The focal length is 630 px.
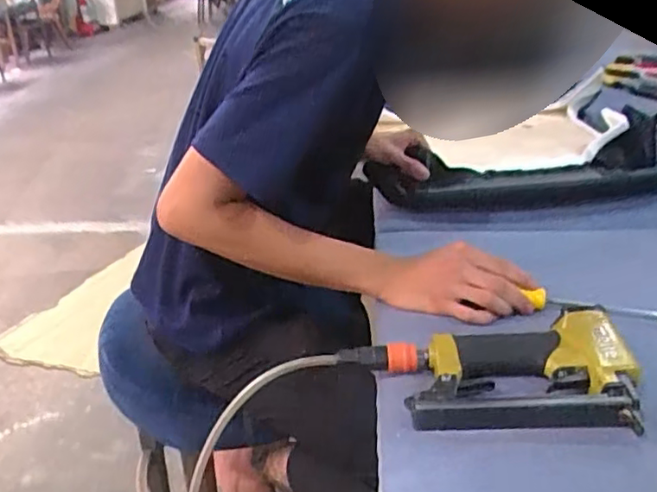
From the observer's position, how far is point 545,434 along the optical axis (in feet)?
1.784

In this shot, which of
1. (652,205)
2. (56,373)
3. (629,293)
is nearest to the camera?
(629,293)

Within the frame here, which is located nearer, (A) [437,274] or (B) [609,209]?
(A) [437,274]

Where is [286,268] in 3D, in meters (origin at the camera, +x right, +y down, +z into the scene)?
(-0.048, 0.026, 0.726)

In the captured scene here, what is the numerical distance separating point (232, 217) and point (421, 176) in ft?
1.319

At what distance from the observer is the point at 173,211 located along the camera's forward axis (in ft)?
2.243

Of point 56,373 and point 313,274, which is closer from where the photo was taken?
point 313,274

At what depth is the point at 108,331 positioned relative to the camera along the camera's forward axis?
40.53 inches

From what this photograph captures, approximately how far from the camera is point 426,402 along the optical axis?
1.798ft

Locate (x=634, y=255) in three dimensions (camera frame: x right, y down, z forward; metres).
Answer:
(0.420, 0.014, 0.897)

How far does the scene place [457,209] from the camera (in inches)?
38.20

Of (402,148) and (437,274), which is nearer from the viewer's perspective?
(437,274)

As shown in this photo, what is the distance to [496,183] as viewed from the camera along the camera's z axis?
975 mm

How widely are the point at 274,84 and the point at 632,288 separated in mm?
576

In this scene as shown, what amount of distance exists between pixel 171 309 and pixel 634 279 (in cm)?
64.6

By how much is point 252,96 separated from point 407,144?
14.98 inches

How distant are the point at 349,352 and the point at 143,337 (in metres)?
0.453

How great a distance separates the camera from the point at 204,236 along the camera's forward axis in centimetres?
70.5

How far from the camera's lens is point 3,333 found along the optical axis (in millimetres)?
2330

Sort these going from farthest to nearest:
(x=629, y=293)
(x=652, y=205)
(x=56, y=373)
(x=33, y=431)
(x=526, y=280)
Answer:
(x=56, y=373)
(x=33, y=431)
(x=652, y=205)
(x=629, y=293)
(x=526, y=280)

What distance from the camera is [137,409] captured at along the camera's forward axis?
3.191ft

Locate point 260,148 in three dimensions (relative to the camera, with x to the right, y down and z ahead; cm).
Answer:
(-8.3, -11.8, 76.5)

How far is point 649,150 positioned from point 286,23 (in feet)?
2.197
